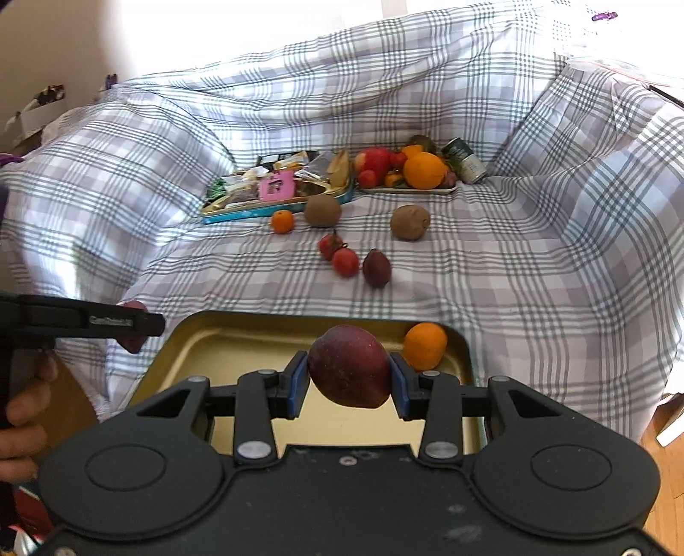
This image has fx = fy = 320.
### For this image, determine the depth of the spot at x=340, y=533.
Around 3.8 cm.

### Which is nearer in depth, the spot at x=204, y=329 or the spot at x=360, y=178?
The spot at x=204, y=329, it seems.

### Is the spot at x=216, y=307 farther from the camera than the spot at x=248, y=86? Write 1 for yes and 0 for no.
0

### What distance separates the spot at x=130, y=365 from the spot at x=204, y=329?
I get 13.6 cm.

